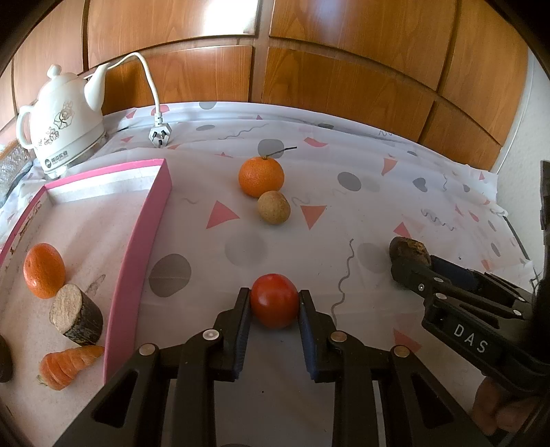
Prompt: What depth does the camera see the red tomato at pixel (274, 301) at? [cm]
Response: 10.3 cm.

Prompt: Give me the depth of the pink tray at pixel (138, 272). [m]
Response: 0.104 m.

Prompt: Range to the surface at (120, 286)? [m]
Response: 0.081 m.

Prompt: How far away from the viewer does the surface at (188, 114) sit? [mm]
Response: 292 mm.

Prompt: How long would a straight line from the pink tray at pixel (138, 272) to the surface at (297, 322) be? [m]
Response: 0.098 m.

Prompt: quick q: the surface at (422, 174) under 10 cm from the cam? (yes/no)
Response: No.

